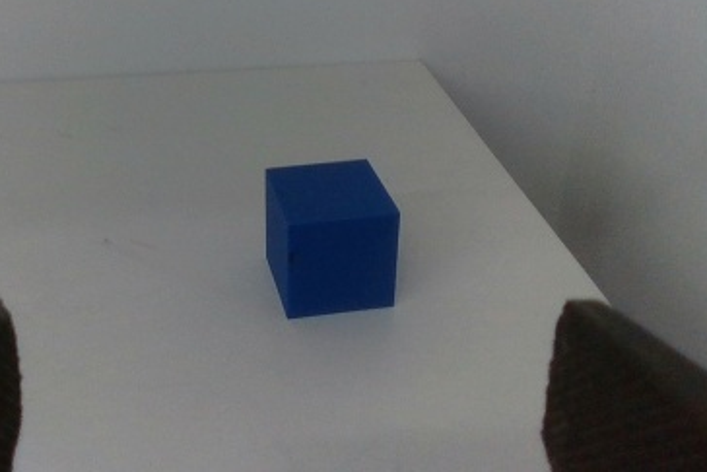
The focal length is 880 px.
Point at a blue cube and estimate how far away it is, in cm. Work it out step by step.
Pixel: (333, 239)
Edges: (326, 164), (340, 311)
Span in pixels = sqrt((340 - 326)^2 + (311 - 164)^2) = 148 px
True span: about 6.8 cm
Distance from the camera = focal length * true span / span in pixels = 880 * 6.8 / 148 = 40.4 cm
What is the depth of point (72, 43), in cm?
64.7
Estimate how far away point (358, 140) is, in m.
0.561
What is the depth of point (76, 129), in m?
0.580
